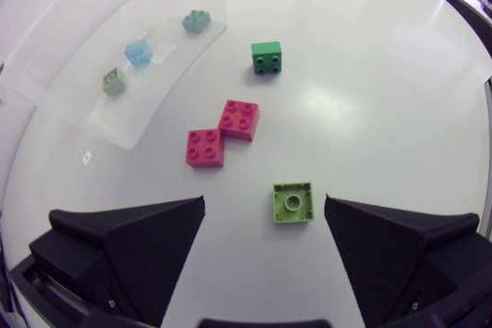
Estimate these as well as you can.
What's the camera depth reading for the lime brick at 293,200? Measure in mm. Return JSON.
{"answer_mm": 164}
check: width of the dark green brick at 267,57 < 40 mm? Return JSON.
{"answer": true}
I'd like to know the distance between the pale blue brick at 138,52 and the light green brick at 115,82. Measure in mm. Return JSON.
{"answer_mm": 54}
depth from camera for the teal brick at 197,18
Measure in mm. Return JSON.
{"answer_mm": 215}
